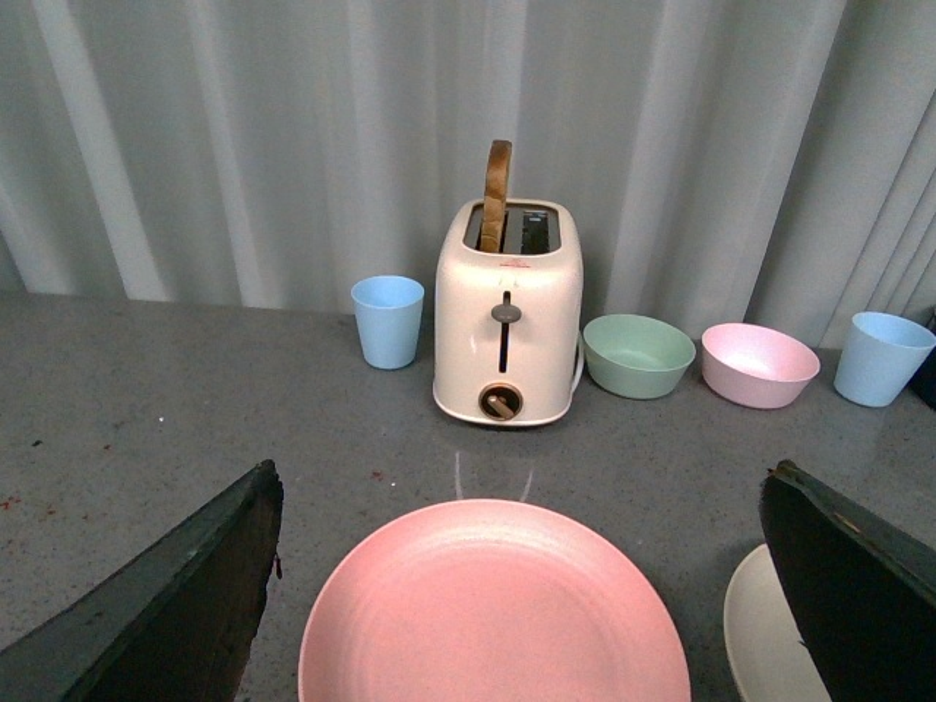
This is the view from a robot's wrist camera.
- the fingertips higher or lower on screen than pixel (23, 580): Higher.
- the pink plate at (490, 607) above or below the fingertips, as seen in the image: Below.
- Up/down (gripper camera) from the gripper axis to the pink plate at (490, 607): Down.
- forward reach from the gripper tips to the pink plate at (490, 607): 180 mm.
